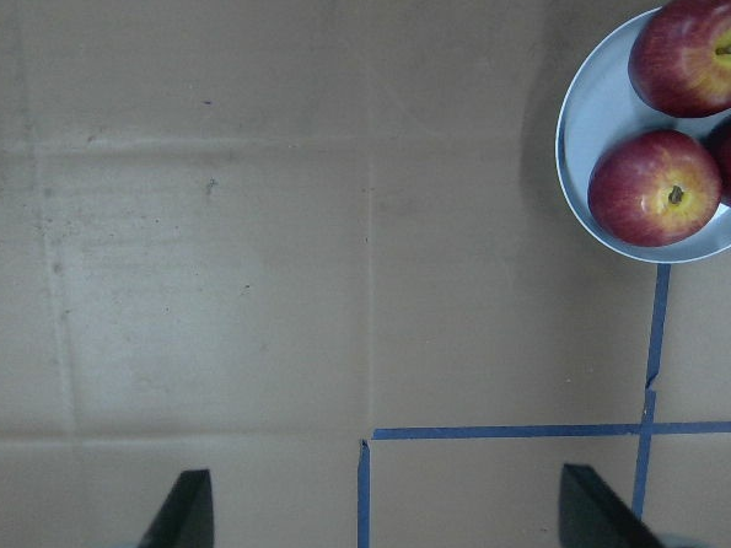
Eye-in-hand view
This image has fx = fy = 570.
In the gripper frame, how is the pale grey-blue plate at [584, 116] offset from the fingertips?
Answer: 166 millimetres to the right / 151 millimetres up / 271 millimetres forward.
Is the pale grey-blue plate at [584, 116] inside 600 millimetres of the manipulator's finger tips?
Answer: Yes.
